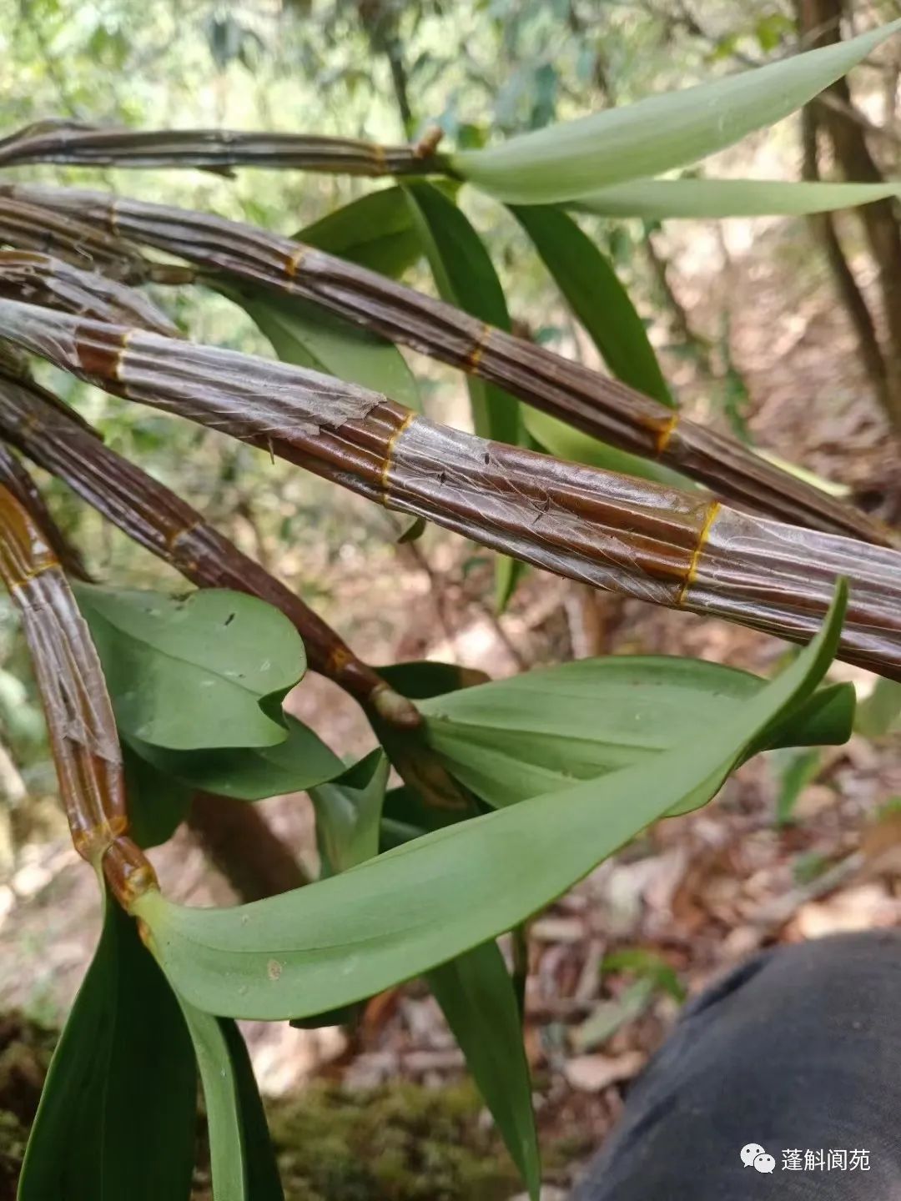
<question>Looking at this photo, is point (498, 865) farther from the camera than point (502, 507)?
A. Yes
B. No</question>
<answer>B</answer>
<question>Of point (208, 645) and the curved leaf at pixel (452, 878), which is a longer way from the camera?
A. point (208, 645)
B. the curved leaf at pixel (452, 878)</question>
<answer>A</answer>
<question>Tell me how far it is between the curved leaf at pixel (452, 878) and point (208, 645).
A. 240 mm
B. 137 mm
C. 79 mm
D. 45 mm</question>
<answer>C</answer>
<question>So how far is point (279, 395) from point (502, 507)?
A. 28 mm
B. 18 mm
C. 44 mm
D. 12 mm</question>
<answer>C</answer>
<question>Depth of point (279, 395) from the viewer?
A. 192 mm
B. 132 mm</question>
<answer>A</answer>
